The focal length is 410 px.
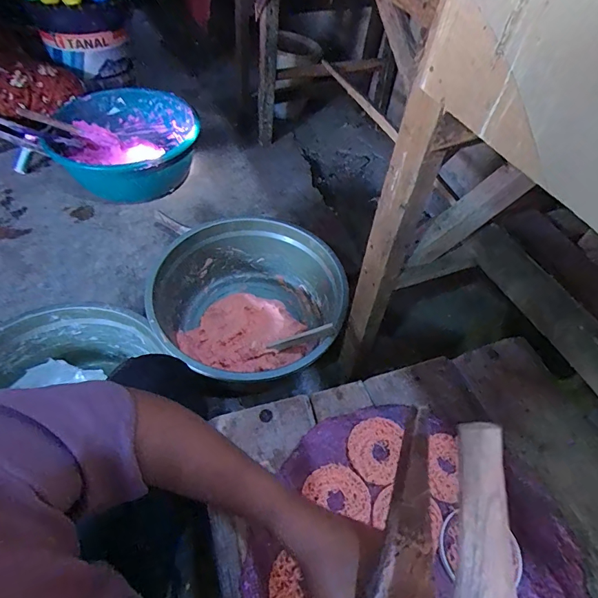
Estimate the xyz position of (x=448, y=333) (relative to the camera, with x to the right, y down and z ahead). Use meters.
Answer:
(0.381, 0.088, 1.039)

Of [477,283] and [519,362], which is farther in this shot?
[477,283]

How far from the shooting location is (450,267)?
2.468ft

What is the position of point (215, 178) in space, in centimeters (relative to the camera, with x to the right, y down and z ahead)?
(-29.1, -41.8, 142.0)

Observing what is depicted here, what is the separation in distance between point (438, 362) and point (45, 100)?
1.374m

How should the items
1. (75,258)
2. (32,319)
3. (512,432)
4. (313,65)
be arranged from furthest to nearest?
1. (313,65)
2. (75,258)
3. (32,319)
4. (512,432)

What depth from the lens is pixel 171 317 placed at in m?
0.956

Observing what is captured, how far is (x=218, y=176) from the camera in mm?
1420

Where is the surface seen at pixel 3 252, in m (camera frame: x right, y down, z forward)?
(-0.804, -0.126, 1.110)

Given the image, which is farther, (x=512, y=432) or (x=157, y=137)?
(x=157, y=137)

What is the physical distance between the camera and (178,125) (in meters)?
1.375

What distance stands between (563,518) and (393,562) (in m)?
0.343

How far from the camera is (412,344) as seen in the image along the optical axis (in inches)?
39.81

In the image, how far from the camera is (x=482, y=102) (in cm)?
39.4

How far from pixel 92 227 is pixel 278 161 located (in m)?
0.666

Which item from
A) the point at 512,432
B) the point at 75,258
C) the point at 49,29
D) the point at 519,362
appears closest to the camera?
the point at 512,432

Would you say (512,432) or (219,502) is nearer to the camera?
(219,502)

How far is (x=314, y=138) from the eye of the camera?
1579mm

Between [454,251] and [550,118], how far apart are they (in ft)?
1.346

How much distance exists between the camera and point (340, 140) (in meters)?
1.633

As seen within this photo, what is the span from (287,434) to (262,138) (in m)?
1.399

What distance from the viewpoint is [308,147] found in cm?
157.4

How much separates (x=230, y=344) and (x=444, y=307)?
576 mm
